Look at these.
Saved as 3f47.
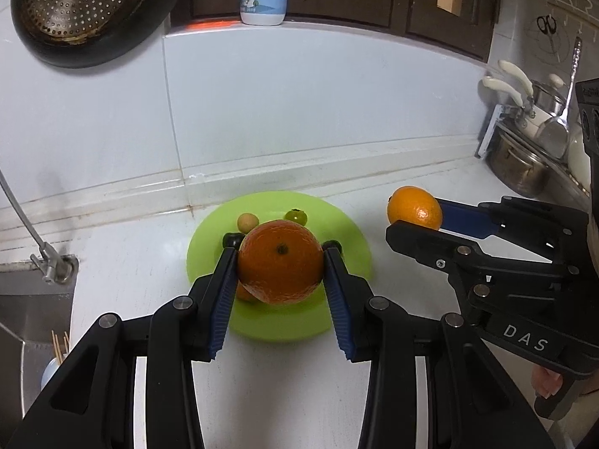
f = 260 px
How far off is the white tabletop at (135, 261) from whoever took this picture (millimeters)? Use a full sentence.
From the viewpoint of this photo, the white tabletop at (135, 261) is 291 mm away.

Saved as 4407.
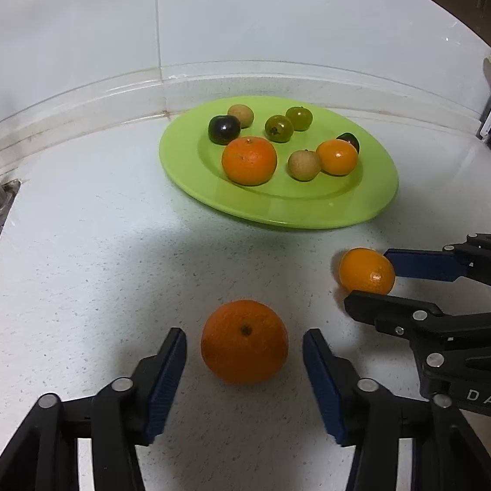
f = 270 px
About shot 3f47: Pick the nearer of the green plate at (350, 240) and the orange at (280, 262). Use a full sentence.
Of the green plate at (350, 240) and the orange at (280, 262), the shallower in depth is the orange.

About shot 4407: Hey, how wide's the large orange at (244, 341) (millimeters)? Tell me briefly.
The large orange at (244, 341) has a width of 38 mm.

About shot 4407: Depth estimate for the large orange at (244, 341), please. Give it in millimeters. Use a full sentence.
Along the camera's viewing axis, the large orange at (244, 341) is 104 mm out.

